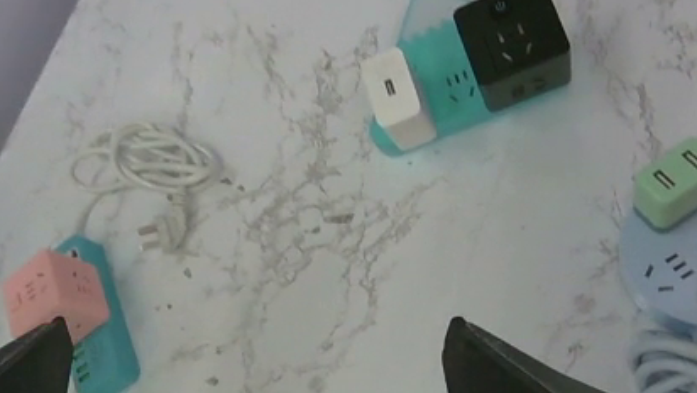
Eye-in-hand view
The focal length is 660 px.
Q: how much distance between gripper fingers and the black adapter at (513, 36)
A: 35.0 cm
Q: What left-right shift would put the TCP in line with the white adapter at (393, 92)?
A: right: 9.3 cm
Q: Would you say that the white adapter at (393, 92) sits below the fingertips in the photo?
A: no
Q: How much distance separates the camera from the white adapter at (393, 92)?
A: 45.5 cm
